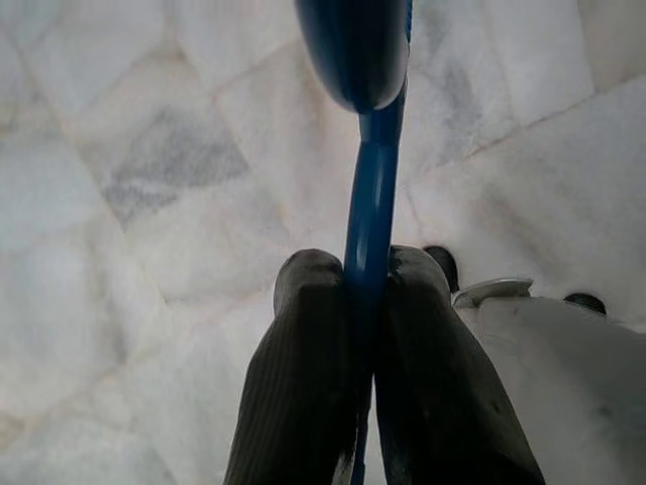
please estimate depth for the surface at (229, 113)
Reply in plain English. The surface at (229, 113) is at a depth of 0.649 m.
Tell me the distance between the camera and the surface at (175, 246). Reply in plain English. From the viewpoint of this photo, the surface at (175, 246) is 0.688 m away.
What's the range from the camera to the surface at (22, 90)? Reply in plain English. The depth of the surface at (22, 90) is 0.722 m.
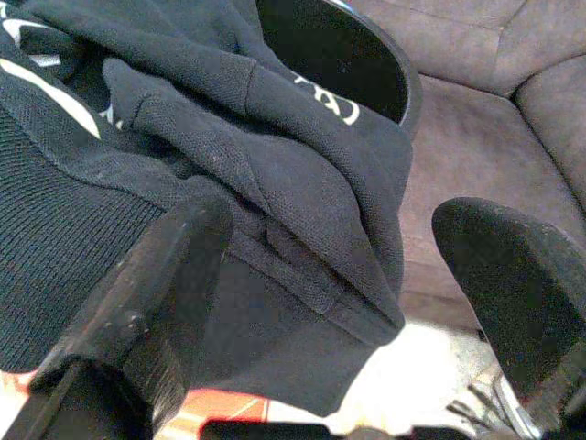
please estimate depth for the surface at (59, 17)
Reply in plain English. The surface at (59, 17) is at a depth of 0.148 m.
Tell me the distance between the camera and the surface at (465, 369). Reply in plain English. From the viewpoint of this photo, the surface at (465, 369) is 0.889 m away.
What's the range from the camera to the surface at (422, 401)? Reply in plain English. The depth of the surface at (422, 401) is 0.824 m.
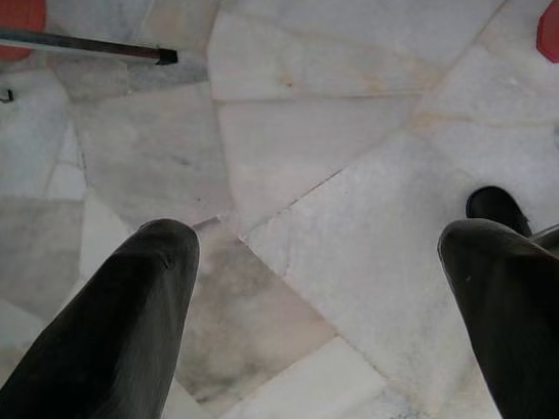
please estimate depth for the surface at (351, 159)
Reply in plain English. The surface at (351, 159) is at a depth of 0.642 m.
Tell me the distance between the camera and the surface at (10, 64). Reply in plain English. From the viewpoint of this photo, the surface at (10, 64) is 0.882 m away.
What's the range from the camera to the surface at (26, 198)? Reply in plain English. The depth of the surface at (26, 198) is 0.901 m.
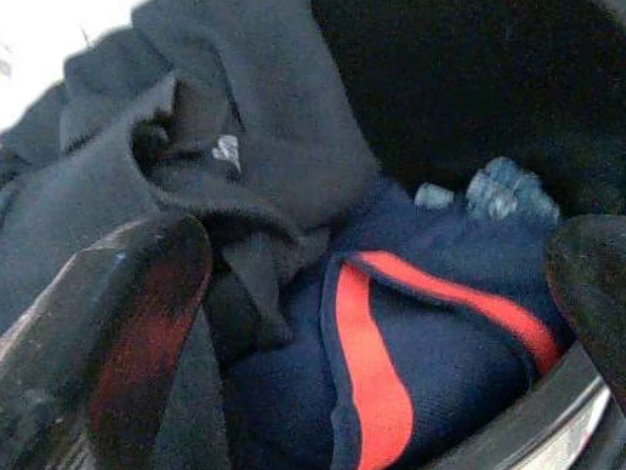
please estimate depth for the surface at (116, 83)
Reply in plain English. The surface at (116, 83) is at a depth of 0.288 m.
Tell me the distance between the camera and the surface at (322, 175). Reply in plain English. From the viewpoint of this photo, the surface at (322, 175) is 0.251 m away.
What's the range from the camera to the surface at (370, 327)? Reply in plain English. The depth of the surface at (370, 327) is 0.185 m.
